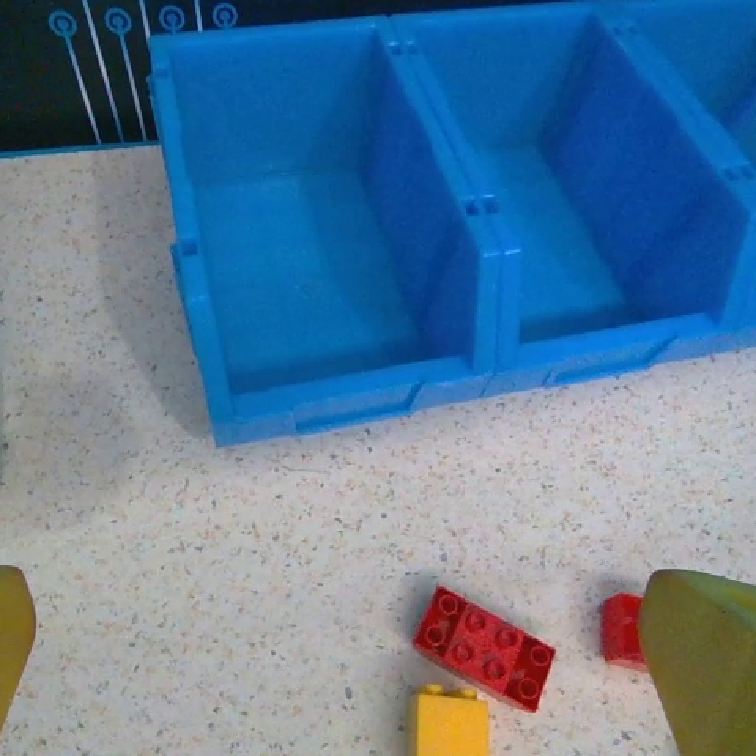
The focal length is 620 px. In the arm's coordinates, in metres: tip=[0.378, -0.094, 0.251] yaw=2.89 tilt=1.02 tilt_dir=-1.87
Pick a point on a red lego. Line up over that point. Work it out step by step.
Red lego: pixel (462, 638)
Spot straight below the gripper: (293, 703)
Error right in the image ~ 0.081 m
Error up in the image ~ 0.028 m
Image right, in the arm's axes = (cos(yaw), sin(yaw)) = (cos(2.89), sin(2.89)) = (-0.969, 0.249)
Image up, in the arm's axes = (-sin(yaw), cos(yaw)) = (-0.249, -0.969)
Move = error right * image right + error up * image up = 0.081 * (-0.969, 0.249) + 0.028 * (-0.249, -0.969) = (-0.085, -0.007) m
New position = tip + move = (0.378, -0.094) + (-0.085, -0.007) = (0.293, -0.101) m
Length of the move = sqrt((-0.085)**2 + (-0.007)**2) = 0.085 m
Lined up already (within 0.02 m)? 0.085 >= 0.02, so no
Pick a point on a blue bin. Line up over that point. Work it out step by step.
Blue bin: pixel (336, 260)
Spot straight below the gripper: (293, 703)
Error right in the image ~ 0.020 m
Error up in the image ~ 0.273 m
Image right, in the arm's axes = (cos(yaw), sin(yaw)) = (cos(2.89), sin(2.89)) = (-0.969, 0.249)
Image up, in the arm's axes = (-sin(yaw), cos(yaw)) = (-0.249, -0.969)
Move = error right * image right + error up * image up = 0.020 * (-0.969, 0.249) + 0.273 * (-0.249, -0.969) = (-0.087, -0.260) m
New position = tip + move = (0.378, -0.094) + (-0.087, -0.260) = (0.291, -0.354) m
Length of the move = sqrt((-0.087)**2 + (-0.260)**2) = 0.274 m
Lined up already (within 0.02 m)? 0.274 >= 0.02, so no
